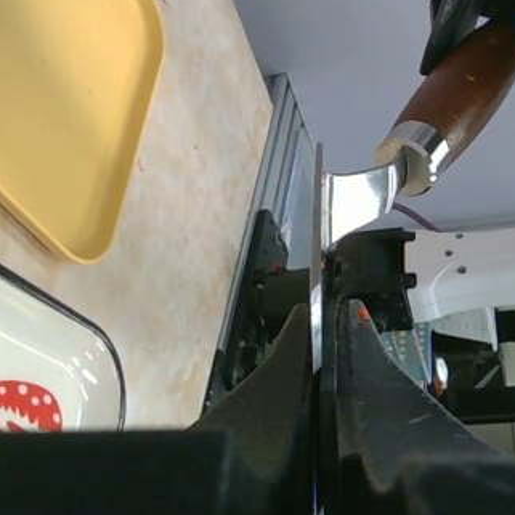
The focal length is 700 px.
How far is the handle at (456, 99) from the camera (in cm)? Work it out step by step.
True size ≈ 2.3 cm
Edge pixels: (427, 77), (486, 122)
Apparent size = √((486 − 427)² + (122 − 77)²) = 74 px
Depth = focal length × true size / apparent size = 700 × 2.3 / 74 = 21.8 cm
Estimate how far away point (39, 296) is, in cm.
34.4
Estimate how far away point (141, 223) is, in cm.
46.9
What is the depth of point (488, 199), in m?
0.99
